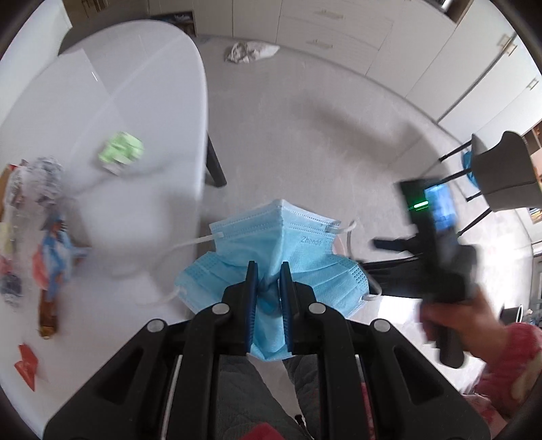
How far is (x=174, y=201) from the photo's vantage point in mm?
160

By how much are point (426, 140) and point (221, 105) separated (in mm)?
1539

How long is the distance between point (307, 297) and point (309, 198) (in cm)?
92.2

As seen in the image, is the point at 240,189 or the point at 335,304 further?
the point at 240,189

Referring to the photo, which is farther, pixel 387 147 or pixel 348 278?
pixel 387 147

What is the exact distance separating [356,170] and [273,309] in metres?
1.107

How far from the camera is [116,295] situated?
13.5cm

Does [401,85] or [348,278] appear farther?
[401,85]

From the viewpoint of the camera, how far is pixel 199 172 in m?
0.169

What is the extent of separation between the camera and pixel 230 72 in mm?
1177

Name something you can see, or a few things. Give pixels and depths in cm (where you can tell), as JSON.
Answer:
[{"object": "white table", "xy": [142, 112], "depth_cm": 18.1}, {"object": "white rag", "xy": [251, 51], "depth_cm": 117.3}, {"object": "blue face mask", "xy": [291, 244], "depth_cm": 12.8}, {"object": "blue-and-red wrapper", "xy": [54, 261]}, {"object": "grey paper ball", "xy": [46, 173]}, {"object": "red scrap", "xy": [26, 366]}]

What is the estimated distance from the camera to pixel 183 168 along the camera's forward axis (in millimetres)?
168

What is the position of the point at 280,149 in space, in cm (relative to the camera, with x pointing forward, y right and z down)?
(103.6, 7.0, -36.7)

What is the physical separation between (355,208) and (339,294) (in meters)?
0.956

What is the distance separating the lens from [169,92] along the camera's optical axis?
19.1 cm

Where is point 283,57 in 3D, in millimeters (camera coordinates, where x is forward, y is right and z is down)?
(1264, 127, -1274)

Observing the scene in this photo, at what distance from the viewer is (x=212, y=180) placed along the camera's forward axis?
3.153 feet

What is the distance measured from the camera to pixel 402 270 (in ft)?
0.464
